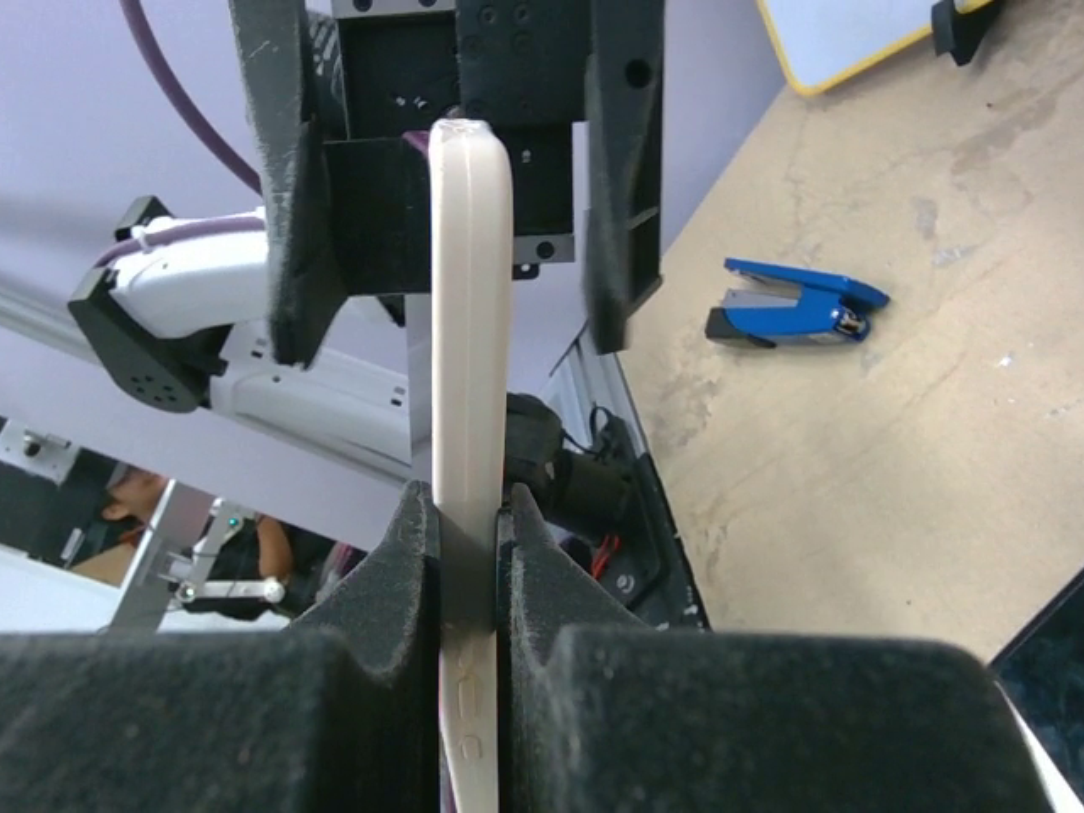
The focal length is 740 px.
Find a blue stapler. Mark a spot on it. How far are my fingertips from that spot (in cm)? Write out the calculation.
Where the fingertips would meet: at (471, 494), depth ≈ 15.0 cm
Blue stapler: at (768, 317), depth ≈ 49.6 cm
Ahead = object depth − fingertip depth = 49.6 − 15.0 = 34.6 cm
Right of the fingertips ≈ 19.6 cm
Down from the fingertips ≈ -8.4 cm
Straight-line distance = √(ahead² + right² + down²) = √(34.6² + 19.6² + (-8.4)²) = 40.6 cm
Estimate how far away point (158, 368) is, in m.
0.478
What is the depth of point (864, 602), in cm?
37.1
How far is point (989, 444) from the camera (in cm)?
34.2
